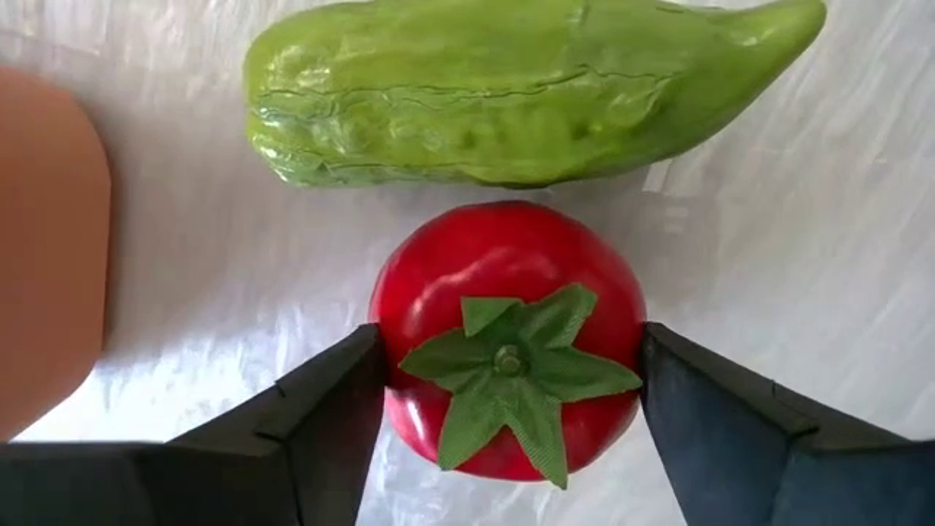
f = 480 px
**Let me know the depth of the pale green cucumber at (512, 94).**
88mm

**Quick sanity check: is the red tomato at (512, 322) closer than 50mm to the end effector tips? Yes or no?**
yes

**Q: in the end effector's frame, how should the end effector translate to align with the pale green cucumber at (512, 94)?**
left 2mm / up 55mm

